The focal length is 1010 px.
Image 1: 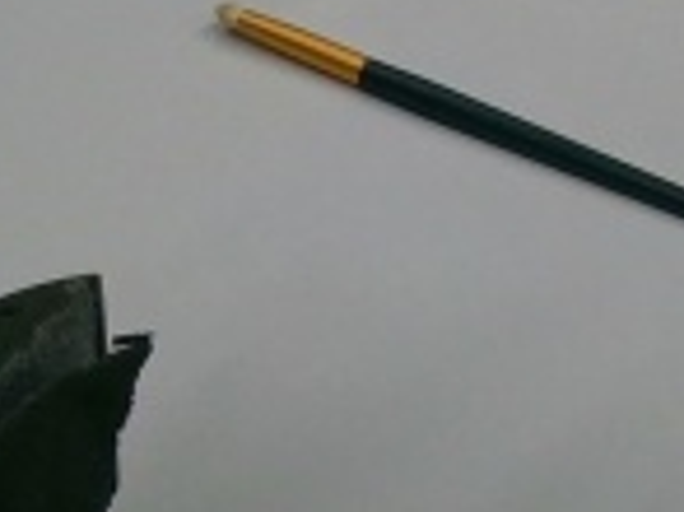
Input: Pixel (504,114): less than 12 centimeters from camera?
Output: no
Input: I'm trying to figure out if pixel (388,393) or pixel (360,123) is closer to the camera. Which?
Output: pixel (388,393)
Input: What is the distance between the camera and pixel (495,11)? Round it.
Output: 28 centimeters
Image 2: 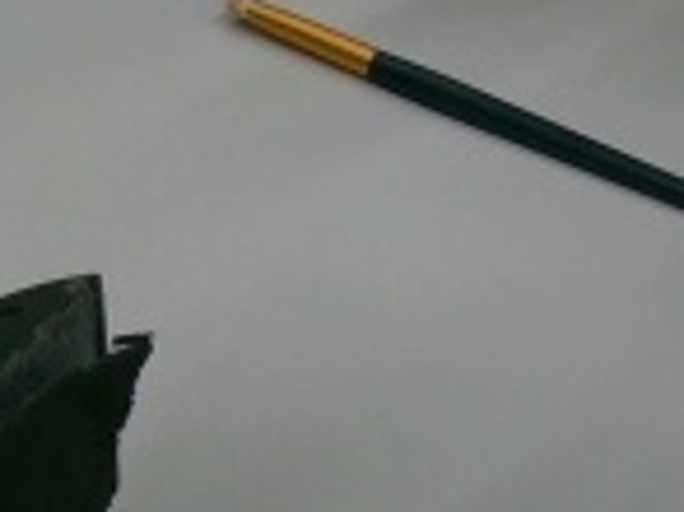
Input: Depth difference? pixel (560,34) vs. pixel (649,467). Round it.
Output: 9 centimeters
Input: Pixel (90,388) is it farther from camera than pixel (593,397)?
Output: no
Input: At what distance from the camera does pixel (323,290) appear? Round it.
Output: 21 centimeters
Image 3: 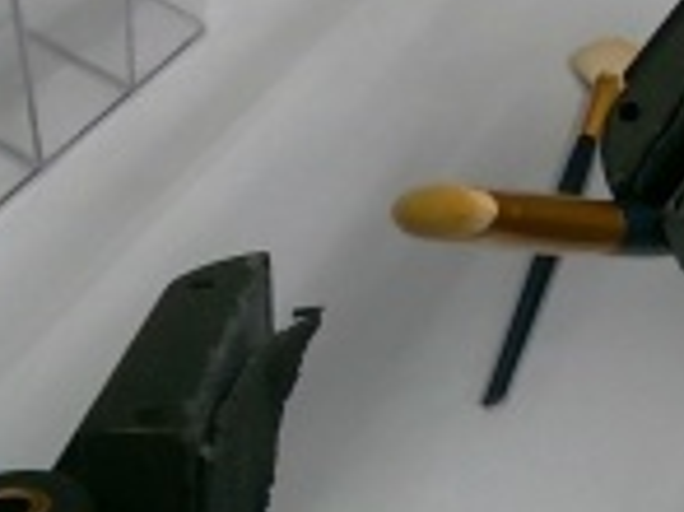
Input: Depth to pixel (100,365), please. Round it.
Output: 27 centimeters
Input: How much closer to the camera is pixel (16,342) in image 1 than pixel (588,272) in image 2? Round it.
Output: 14 centimeters
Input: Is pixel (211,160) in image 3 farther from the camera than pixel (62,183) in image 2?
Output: yes
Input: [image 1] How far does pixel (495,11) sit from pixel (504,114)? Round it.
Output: 5 centimeters
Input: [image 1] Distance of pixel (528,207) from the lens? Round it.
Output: 23 centimeters
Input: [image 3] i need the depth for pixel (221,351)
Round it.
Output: 8 centimeters
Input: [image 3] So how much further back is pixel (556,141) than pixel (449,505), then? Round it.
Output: 8 centimeters
